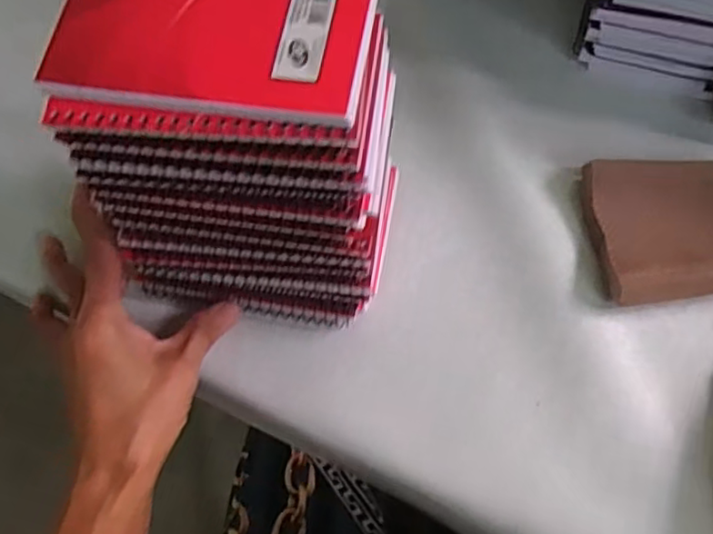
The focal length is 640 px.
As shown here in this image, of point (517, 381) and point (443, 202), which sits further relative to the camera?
point (443, 202)

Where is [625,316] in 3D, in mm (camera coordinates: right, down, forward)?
(149, 27, 351)

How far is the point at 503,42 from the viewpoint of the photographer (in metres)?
0.433

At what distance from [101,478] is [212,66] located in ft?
0.632

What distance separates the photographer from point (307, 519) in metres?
0.493

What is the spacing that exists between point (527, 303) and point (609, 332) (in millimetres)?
47

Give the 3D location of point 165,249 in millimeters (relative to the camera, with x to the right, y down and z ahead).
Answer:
(-98, -9, 332)

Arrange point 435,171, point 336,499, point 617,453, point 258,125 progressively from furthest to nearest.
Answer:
point 336,499, point 435,171, point 617,453, point 258,125

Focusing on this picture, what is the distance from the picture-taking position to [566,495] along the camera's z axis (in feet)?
1.047

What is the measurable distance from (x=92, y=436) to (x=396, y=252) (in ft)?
0.619

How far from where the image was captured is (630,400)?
330 millimetres

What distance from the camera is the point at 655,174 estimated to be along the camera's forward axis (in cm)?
36.8

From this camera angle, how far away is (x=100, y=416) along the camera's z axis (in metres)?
0.304

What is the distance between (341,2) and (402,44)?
160mm

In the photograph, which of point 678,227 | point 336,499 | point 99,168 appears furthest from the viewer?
point 336,499

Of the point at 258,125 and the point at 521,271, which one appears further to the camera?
the point at 521,271

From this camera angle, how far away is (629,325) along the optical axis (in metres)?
0.349

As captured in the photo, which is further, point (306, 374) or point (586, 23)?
point (586, 23)

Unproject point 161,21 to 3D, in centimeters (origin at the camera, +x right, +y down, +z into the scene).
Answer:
(-8.3, -10.5, 27.5)

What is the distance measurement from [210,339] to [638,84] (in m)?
0.316

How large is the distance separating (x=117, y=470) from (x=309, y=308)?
0.124 metres

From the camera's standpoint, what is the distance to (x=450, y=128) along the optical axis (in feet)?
1.342

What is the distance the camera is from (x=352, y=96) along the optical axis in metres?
0.254
